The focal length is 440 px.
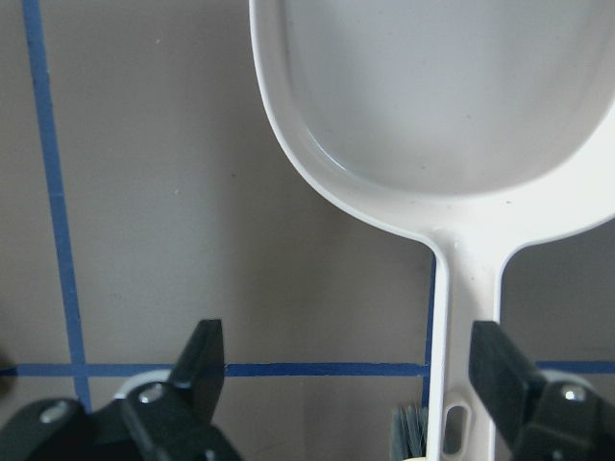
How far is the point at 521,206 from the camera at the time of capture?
0.26m

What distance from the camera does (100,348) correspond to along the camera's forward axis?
0.955ft

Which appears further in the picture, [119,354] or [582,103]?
[119,354]

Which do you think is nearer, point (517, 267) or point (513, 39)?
point (513, 39)

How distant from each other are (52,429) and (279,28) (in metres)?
0.23

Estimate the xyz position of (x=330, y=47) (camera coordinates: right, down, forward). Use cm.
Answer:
(1.0, -10.3, 25.1)

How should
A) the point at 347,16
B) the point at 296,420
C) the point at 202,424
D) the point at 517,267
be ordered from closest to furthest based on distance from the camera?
the point at 202,424
the point at 347,16
the point at 517,267
the point at 296,420

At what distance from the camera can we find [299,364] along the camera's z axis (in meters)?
0.29

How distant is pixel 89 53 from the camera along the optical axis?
25.5cm

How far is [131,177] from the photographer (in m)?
0.27

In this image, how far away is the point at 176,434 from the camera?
86mm

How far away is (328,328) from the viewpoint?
0.29 meters

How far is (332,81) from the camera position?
0.25m

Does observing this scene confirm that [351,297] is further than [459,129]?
Yes

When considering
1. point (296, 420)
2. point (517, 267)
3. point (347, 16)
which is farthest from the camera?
point (296, 420)

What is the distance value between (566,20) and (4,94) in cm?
32.4

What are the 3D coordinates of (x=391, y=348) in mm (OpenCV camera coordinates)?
(52, 78, 292)

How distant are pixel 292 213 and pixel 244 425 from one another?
0.488ft

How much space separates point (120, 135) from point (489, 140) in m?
0.22

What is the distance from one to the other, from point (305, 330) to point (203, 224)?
0.10 meters

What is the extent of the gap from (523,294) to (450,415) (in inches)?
3.92

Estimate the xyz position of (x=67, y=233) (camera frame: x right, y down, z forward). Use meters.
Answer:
(-0.153, 0.003, 0.279)

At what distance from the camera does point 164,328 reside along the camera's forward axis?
0.29m
